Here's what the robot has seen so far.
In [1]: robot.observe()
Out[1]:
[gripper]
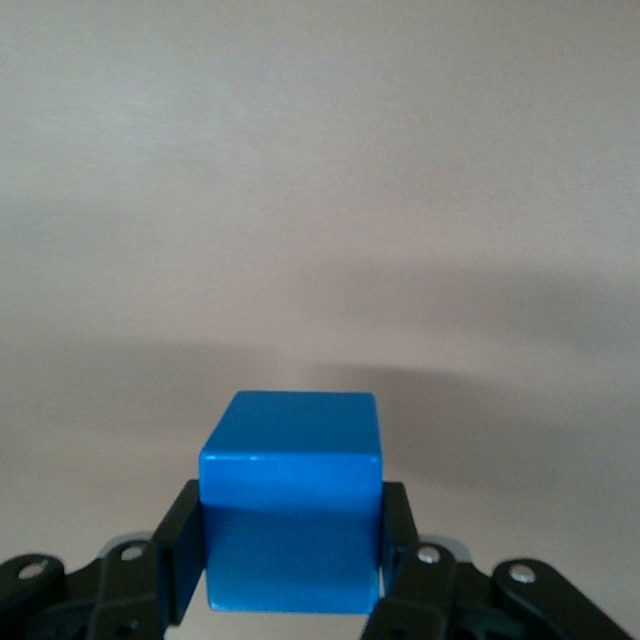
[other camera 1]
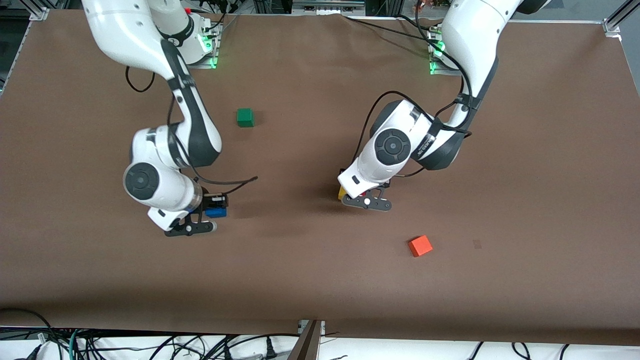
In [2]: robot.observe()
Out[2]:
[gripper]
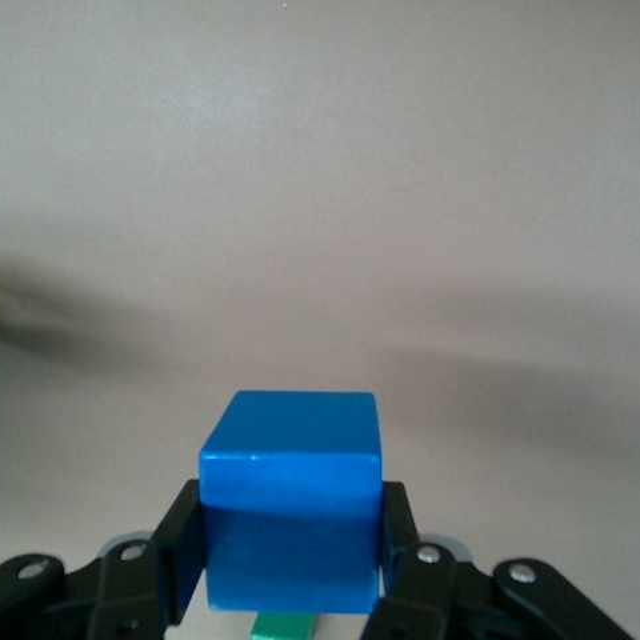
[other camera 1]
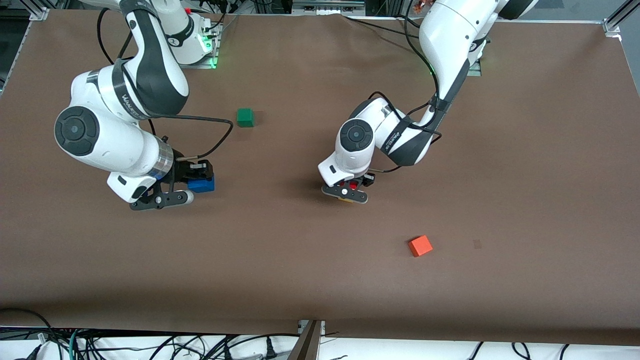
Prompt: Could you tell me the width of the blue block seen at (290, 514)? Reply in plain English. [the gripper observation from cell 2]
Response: Best guess: 4.7 cm.

